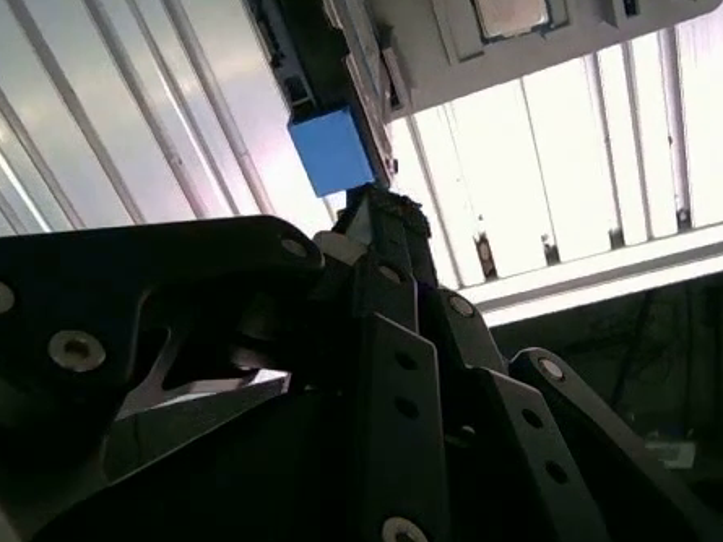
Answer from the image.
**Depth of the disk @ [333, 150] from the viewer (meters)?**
0.203

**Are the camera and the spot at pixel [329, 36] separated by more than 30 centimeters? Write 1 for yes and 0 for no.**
0

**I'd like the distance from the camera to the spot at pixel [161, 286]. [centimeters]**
9.0

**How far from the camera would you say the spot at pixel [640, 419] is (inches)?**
62.1

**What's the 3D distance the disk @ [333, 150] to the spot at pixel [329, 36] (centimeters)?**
3.4

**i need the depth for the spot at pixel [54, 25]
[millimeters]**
337

